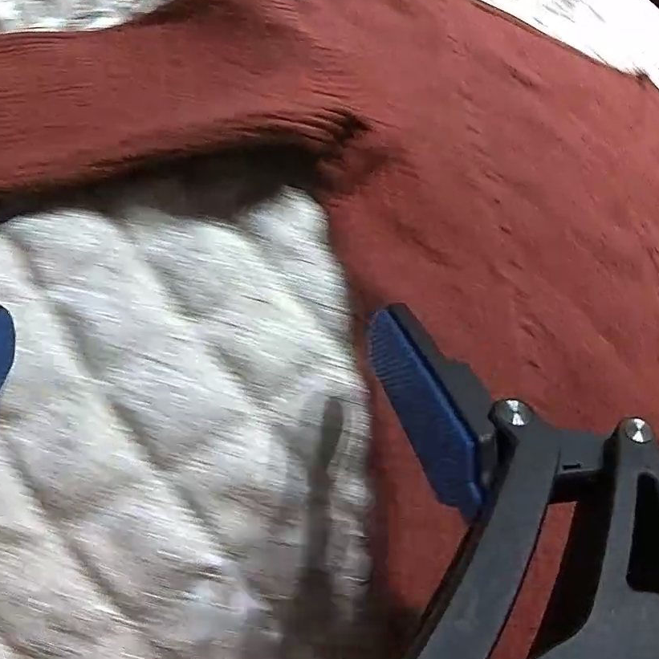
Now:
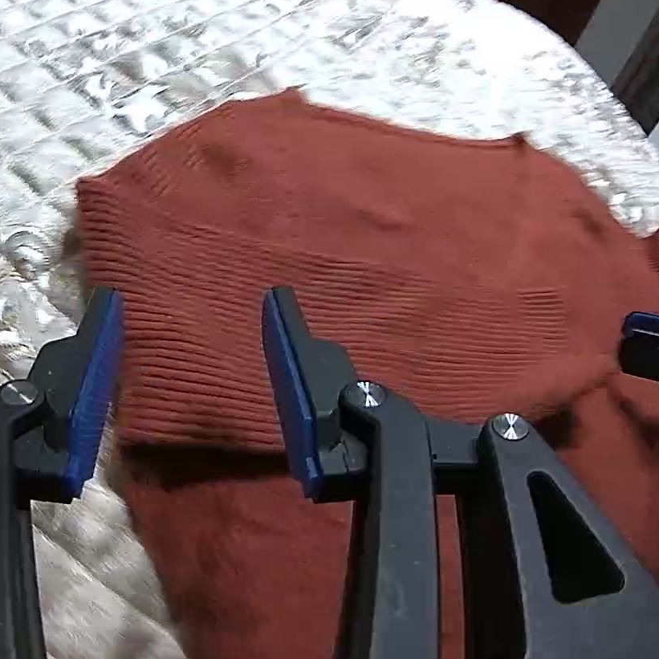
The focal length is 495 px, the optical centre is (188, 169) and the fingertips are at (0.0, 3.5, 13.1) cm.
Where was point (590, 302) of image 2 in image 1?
out of view
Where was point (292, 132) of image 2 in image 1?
[456, 6]
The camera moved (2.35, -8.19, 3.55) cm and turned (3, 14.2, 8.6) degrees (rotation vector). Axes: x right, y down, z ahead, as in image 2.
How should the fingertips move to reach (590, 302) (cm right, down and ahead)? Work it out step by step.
Match in image 1: out of view, so can't triangulate
Depth by eye ≈ 21.0 cm
Right of the camera ≈ 23.5 cm
Down from the camera ≈ 7.7 cm
From the fingertips = (right, down, depth) - fingertips = (23.5, 7.7, 21.0) - (0.0, 3.5, 13.1) = (23.5, 4.2, 7.9) cm
Between the fingers? no
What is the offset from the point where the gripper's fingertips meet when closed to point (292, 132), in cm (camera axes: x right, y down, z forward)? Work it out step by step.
Match in image 1: (456, 6)
Lens distortion: too large to triangulate
Depth by eye ≈ 24.9 cm
Right of the camera = (x - centre x) · depth / focal length = (292 - 188) · 24.9 / 495 = 5.2 cm
Down from the camera = (y - centre y) · depth / focal length = (132 - 169) · 24.9 / 495 = -1.9 cm
From the fingertips = (right, down, depth) - fingertips = (5.2, -1.9, 24.9) - (0.0, 3.5, 13.1) = (5.2, -5.4, 11.8) cm
Between the fingers? no
